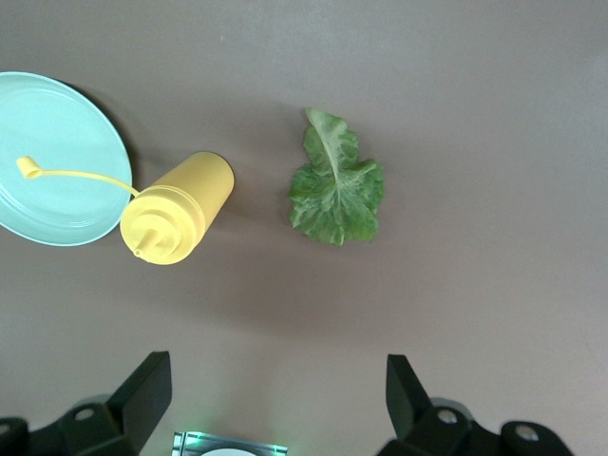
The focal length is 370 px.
[request] the depth at point column 326, row 95 (m)?
[reply] 0.406 m
[request] the depth at point column 95, row 14 (m)?
[reply] 0.374 m
[request] the depth at point column 467, row 259 (m)?
[reply] 0.489 m
[request] the depth at point column 164, row 433 (m)?
[reply] 0.624 m
[request] the depth at point column 485, row 212 (m)?
[reply] 0.462 m
